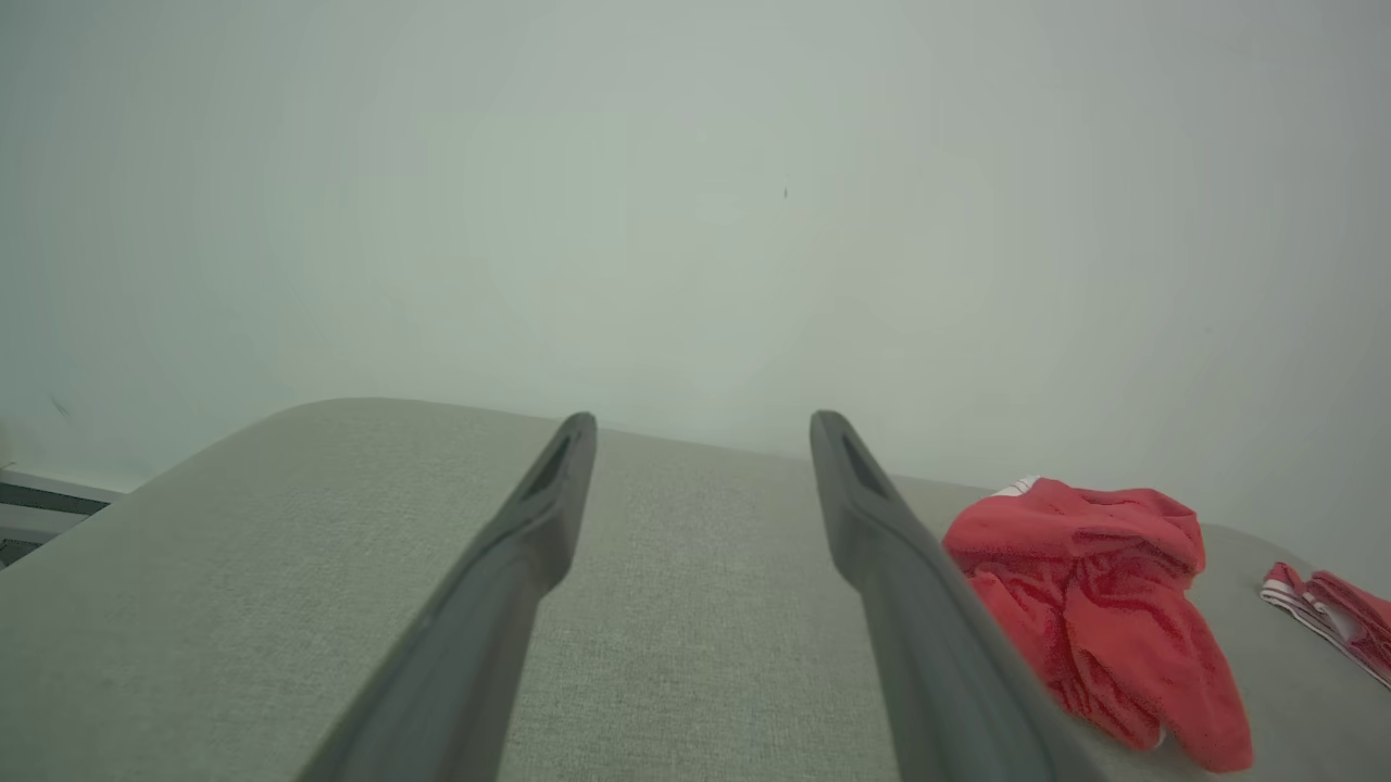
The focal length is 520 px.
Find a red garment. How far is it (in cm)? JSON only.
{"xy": [1079, 557], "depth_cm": 28.0}
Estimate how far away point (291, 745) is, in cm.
19.8
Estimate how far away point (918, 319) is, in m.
0.630
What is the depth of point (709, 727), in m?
0.233
